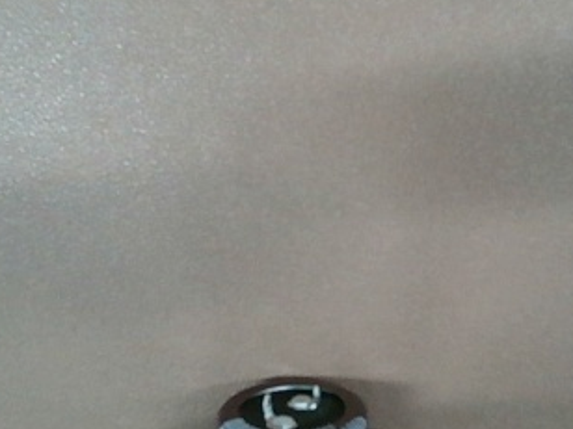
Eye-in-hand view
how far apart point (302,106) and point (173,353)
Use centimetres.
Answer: roughly 6.3 cm
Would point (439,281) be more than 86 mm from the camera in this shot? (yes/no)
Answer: yes
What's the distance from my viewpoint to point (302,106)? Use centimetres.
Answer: I'd estimate 15.4 cm.
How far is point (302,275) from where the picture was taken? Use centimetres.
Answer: It's roughly 15.9 cm from the lens.
